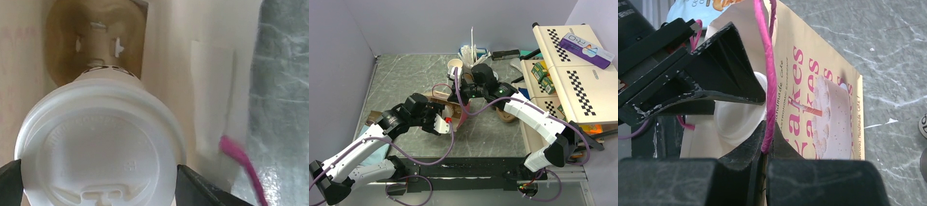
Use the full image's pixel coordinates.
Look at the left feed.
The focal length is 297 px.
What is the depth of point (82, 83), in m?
0.136
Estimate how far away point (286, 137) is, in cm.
28.0
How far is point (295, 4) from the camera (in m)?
0.254
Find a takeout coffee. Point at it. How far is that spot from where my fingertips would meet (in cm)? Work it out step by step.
Where the fingertips would meet: at (101, 171), depth ≈ 14.9 cm
Takeout coffee: at (99, 157), depth ≈ 14.0 cm
Ahead = object depth - fingertip depth = 14.0 - 14.9 = -0.9 cm
Right of the fingertips ≈ -0.1 cm
Down from the fingertips ≈ -0.7 cm
Distance = √(ahead² + right² + down²) = √((-0.9)² + (-0.1)² + (-0.7)²) = 1.1 cm
